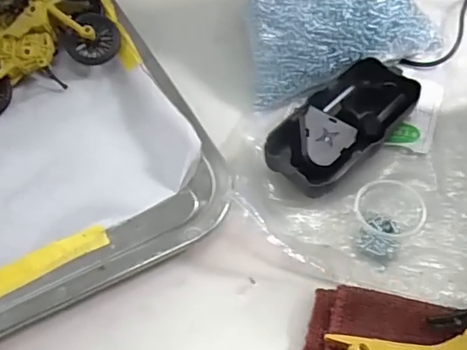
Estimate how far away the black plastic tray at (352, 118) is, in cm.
32.6
